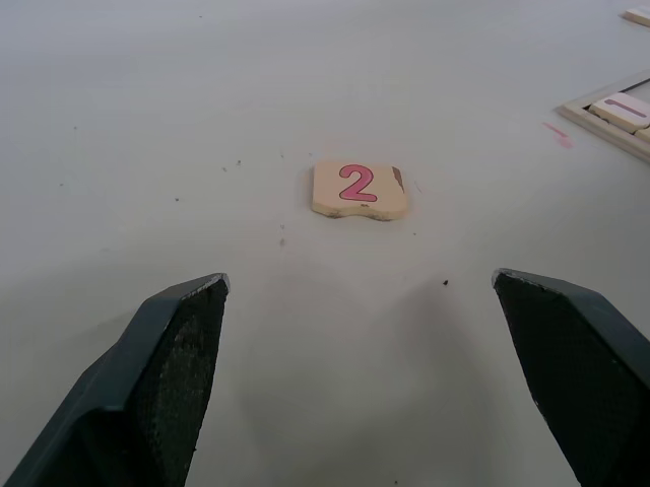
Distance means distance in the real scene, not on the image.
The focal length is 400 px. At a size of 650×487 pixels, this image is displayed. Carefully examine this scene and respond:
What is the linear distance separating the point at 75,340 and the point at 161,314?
56 millimetres

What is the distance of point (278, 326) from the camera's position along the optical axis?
0.379 feet

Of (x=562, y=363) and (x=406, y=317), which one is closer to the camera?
(x=562, y=363)

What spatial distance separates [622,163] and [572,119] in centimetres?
3.8

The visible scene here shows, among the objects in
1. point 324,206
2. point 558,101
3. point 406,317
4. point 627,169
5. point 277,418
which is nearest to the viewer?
point 277,418

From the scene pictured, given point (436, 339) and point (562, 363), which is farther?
point (436, 339)

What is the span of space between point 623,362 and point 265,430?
7.4 cm

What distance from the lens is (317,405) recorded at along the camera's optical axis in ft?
0.334

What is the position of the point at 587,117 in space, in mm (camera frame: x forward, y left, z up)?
(214, -142, 68)

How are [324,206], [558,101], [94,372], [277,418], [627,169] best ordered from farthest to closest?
[558,101], [627,169], [324,206], [277,418], [94,372]

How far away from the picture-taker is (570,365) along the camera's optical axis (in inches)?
2.84

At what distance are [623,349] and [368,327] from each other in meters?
0.066

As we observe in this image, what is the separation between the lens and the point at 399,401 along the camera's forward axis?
10.4 centimetres

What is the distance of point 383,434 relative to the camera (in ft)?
0.323

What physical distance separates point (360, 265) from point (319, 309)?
2.3 cm

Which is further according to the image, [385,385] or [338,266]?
[338,266]

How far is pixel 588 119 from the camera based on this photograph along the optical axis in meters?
0.212

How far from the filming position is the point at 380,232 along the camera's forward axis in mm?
146

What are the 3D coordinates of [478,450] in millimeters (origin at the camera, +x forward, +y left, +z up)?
(95, -37, -50)

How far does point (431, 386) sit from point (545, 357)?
3.5 cm

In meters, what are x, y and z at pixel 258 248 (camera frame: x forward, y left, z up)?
(0.136, 0.022, -0.002)

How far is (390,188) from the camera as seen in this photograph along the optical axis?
15.9 cm

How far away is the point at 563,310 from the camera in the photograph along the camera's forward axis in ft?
0.245
